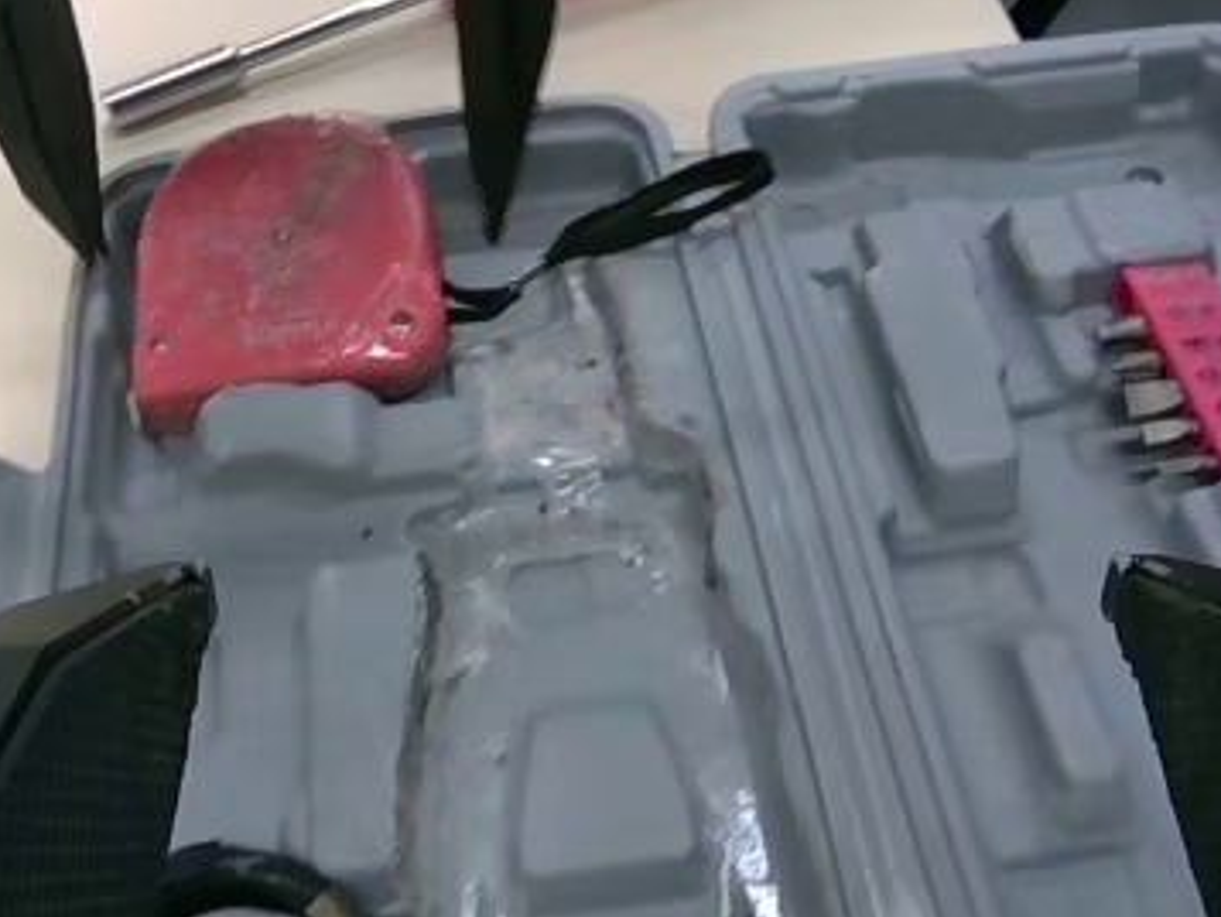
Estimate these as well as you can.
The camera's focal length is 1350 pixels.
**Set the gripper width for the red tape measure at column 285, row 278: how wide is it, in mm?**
Looks like 59 millimeters.

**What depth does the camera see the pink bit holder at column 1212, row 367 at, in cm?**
The pink bit holder at column 1212, row 367 sits about 23.2 centimeters away.

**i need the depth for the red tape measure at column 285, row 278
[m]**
The depth is 0.260 meters.

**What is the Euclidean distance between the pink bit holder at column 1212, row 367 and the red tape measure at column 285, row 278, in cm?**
roughly 17.0 centimeters

